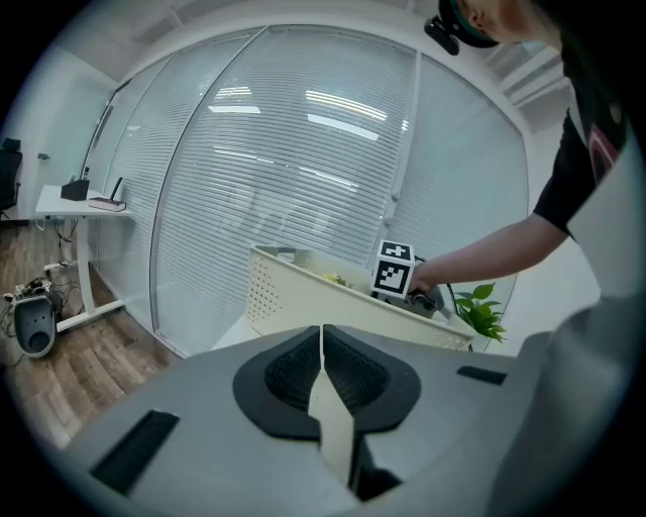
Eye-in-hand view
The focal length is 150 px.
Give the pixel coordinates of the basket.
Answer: column 303, row 293
